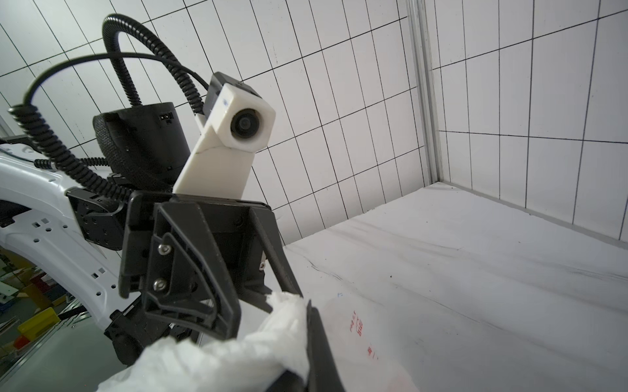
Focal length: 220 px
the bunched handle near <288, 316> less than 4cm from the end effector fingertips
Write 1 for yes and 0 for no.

1

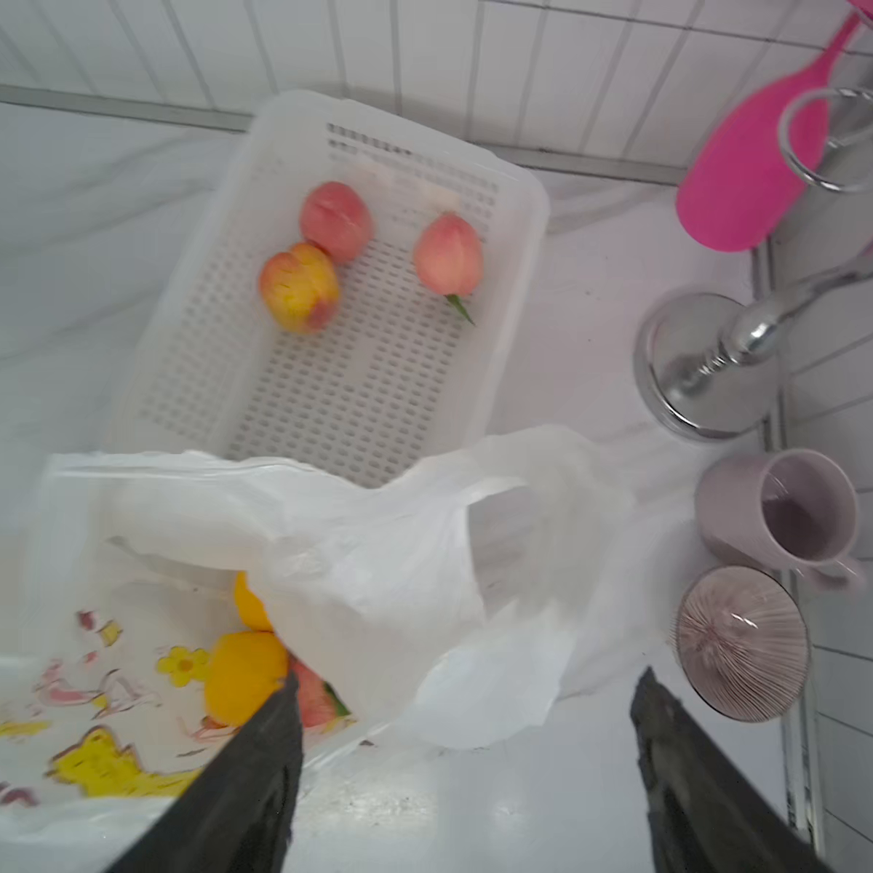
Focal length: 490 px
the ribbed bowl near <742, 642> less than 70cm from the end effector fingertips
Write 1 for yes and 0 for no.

1

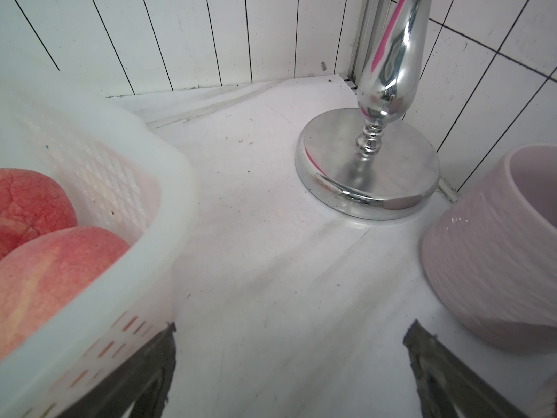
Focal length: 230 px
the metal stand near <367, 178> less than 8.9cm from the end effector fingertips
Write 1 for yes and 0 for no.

0

